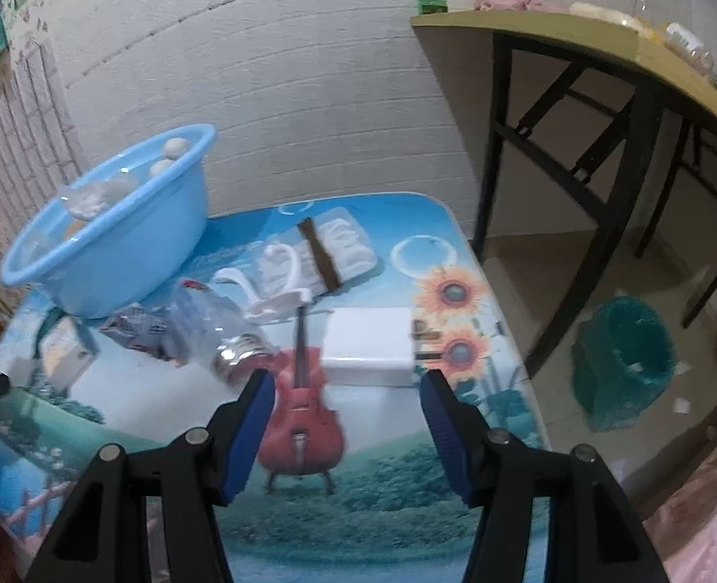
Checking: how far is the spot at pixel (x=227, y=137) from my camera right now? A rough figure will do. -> ~64 cm
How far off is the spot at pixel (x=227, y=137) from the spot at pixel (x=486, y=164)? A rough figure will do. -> ~62 cm
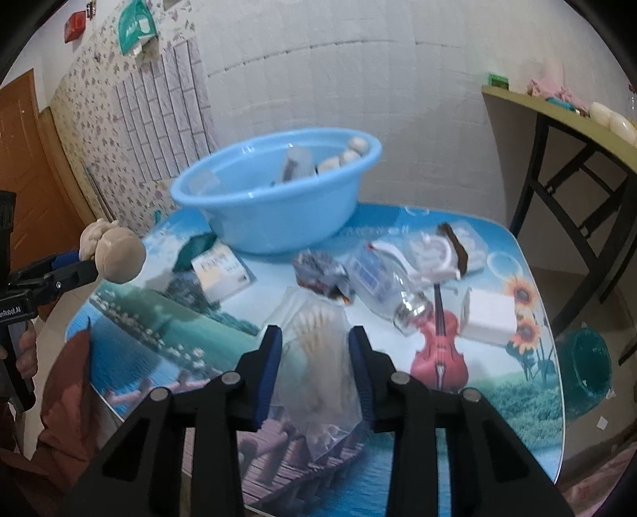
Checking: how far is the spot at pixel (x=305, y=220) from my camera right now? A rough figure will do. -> ~22 cm
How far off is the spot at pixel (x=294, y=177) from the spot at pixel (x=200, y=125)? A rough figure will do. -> ~80 cm
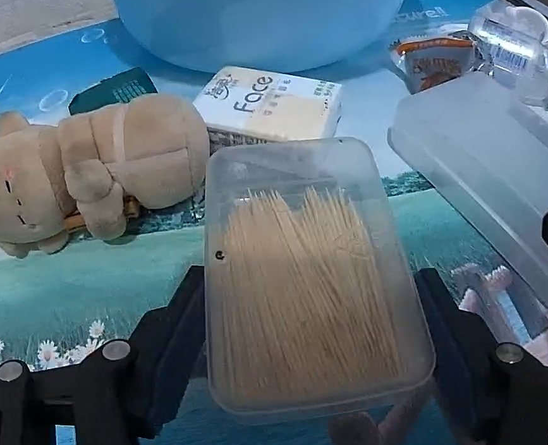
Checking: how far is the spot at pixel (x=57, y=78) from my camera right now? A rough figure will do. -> ~22 cm
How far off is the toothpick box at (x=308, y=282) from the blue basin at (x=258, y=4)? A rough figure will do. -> ~12 cm
